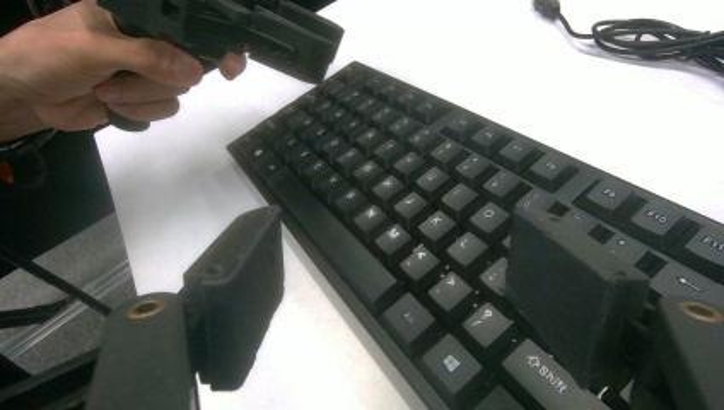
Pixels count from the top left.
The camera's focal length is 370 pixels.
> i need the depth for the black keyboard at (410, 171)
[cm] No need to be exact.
20 centimeters
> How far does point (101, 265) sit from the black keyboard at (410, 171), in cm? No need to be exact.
136 centimeters
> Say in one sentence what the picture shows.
The picture shows a gripper's view of a black keyboard on a white table, with a hand holding a black handheld device nearby.
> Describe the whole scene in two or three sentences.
A black computer keyboard lies at an angle on a white tabletop, with two dark gripper jaws in the foreground. At the upper left, a hand holds a black device with a pistol-like grip. A bundled black cable rests on the table at the upper right.
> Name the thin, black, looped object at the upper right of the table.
A bundled cable
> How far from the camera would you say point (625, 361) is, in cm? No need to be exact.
7 centimeters
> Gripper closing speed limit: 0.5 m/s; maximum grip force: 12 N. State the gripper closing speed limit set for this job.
The gripper closing speed limit is 0.5 m/s.
